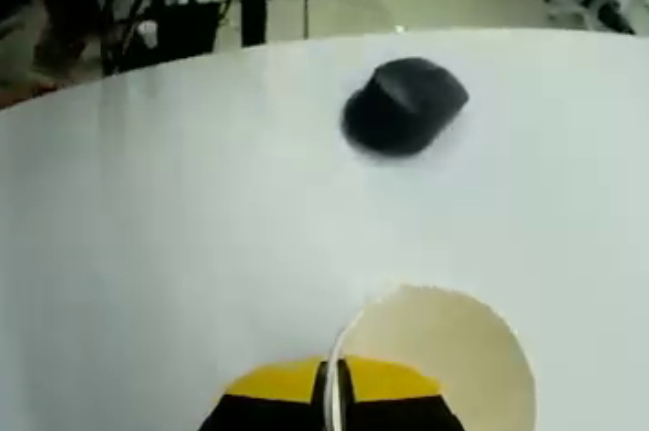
If you were aiming the camera, would you swing it right or left to put the paper cup dead centre? Format: JSON
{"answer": "right"}

If a level laser beam moves upward across the image from its bottom, which of the mouse or the paper cup does it cross first? Format: JSON
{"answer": "the paper cup"}

To make the paper cup as far from the camera as the mouse, which way would the paper cup need to move, toward the camera or away from the camera? Format: JSON
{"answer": "away from the camera"}

Measured horizontally, which side edge of the photo is a longer distance from the paper cup: left or right? Format: JSON
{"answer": "left"}

Sorting items by how far they are from the camera, farthest first, does the paper cup come after the mouse? Format: JSON
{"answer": "yes"}

